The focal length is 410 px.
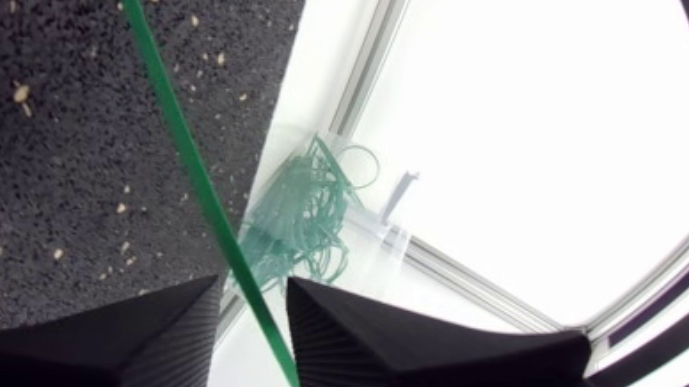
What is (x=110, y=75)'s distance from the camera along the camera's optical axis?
11.2 cm

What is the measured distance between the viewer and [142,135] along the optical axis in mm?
151

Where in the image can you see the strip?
(174,112)

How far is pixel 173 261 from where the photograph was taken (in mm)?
265

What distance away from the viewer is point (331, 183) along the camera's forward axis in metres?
0.506

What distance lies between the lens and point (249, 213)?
16.86 inches

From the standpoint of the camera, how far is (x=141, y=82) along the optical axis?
13.1 cm

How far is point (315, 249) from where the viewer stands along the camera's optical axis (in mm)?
421

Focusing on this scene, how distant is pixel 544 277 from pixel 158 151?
2.745ft

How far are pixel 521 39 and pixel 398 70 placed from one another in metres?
0.216

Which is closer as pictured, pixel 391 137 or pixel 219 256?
pixel 219 256

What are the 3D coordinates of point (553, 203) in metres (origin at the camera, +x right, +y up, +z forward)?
(0.397, -0.021, 0.689)

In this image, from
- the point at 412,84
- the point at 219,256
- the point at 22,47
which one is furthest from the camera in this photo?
the point at 412,84

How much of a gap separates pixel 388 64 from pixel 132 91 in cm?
57.9

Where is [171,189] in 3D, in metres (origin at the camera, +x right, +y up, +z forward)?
(-0.093, 0.002, 0.204)

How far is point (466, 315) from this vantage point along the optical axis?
822 millimetres

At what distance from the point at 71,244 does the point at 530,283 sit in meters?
0.872

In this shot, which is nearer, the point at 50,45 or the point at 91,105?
the point at 50,45
